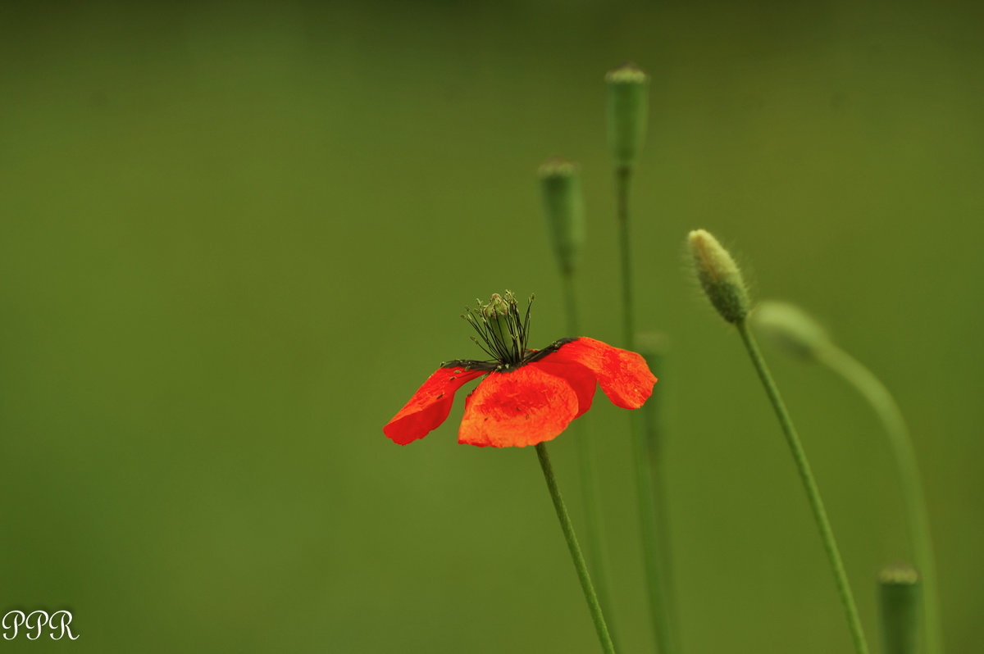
[INFO] proximity winner point (567, 206) vs point (531, 427): point (531, 427)
[INFO] sensor-to-small green bud at bottom at (718, 276) distance: 26.7 centimeters
[INFO] distance from the small green bud at bottom at (718, 276) to the poppy stamen cluster at (501, 329): 4.2 centimeters
[INFO] distance camera to the poppy stamen cluster at (501, 329): 26.8 centimeters
[INFO] point (634, 100) observed depth: 30.1 centimeters
[INFO] point-to-point distance point (567, 206)–point (634, 100): 3.0 centimeters
[INFO] point (793, 329) range from camera: 34.0 centimeters
[INFO] Distance (point (793, 329), point (531, 427)): 12.4 centimeters
